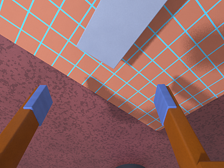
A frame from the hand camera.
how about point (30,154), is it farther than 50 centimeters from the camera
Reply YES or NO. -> NO
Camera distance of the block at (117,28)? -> 11.6 centimeters
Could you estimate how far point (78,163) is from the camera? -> 35.0 centimeters
